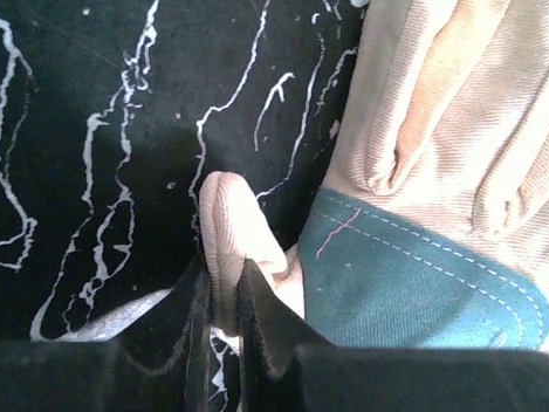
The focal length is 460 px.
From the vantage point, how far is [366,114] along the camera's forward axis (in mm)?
160

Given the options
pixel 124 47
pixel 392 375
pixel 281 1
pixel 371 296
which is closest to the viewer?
pixel 392 375

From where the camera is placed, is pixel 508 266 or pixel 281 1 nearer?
pixel 281 1

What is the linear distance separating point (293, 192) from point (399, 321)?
59mm

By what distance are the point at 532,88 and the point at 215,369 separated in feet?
0.487

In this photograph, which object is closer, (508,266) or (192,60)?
(192,60)

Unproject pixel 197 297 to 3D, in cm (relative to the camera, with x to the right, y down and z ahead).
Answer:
(-1.8, 2.1, 10.4)

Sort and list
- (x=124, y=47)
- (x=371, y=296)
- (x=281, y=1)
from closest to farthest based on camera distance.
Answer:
(x=124, y=47) < (x=281, y=1) < (x=371, y=296)

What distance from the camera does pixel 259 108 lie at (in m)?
0.146

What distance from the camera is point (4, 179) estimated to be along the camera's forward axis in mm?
94

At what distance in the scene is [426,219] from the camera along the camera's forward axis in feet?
0.566

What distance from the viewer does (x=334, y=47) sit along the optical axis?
0.164 meters

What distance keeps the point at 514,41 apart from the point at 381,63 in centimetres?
4.3

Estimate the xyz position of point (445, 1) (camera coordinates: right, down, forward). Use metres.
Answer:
(0.052, -0.063, 0.146)

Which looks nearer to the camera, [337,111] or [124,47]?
[124,47]

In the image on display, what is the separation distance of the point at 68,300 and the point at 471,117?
0.141 meters

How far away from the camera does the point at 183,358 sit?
0.223 feet

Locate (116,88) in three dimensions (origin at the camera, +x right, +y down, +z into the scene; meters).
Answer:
(-0.038, -0.028, 0.107)

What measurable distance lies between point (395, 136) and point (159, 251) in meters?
0.087

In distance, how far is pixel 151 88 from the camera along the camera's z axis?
11.5 centimetres

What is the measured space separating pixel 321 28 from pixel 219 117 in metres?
0.050

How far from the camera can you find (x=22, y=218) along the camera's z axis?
100 mm

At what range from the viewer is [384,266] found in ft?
0.526
